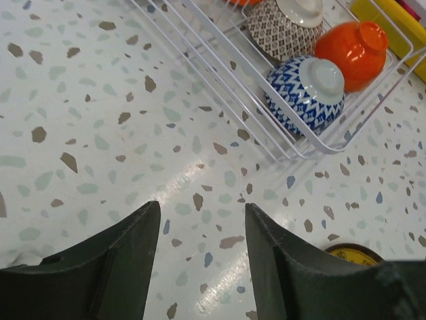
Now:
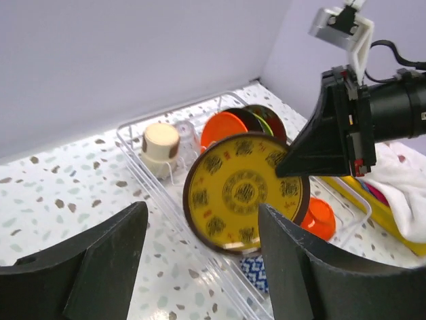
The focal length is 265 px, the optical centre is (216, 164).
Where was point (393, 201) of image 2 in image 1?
out of view
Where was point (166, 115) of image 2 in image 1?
out of view
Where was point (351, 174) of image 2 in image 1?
moved
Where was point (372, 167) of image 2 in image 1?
out of view
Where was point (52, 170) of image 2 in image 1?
out of view
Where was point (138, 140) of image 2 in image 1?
out of view
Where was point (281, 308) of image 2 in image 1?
on the gripper
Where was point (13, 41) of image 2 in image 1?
out of view
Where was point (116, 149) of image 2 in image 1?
out of view
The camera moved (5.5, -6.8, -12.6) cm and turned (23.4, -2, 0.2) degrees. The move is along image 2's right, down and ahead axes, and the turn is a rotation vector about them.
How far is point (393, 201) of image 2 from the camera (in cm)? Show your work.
Same point in image 1: out of view, so can't triangulate
Depth by eye ≈ 55.9 cm
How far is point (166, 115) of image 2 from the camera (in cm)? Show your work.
Same point in image 1: out of view, so can't triangulate
Depth by eye ≈ 70.1 cm
